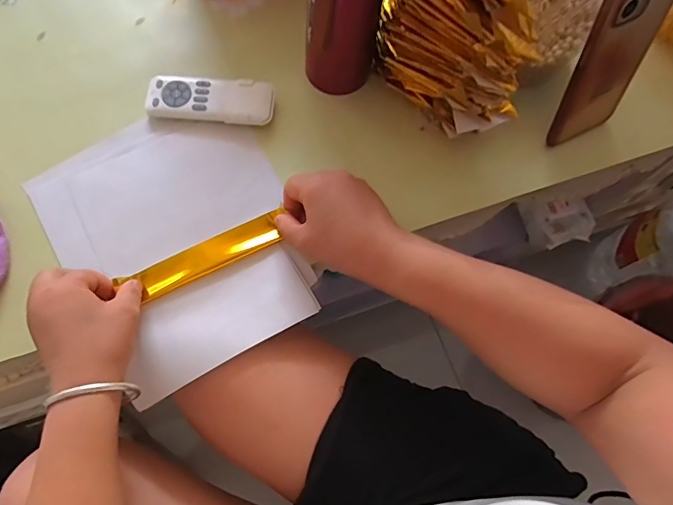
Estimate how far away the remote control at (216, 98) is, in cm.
46.3
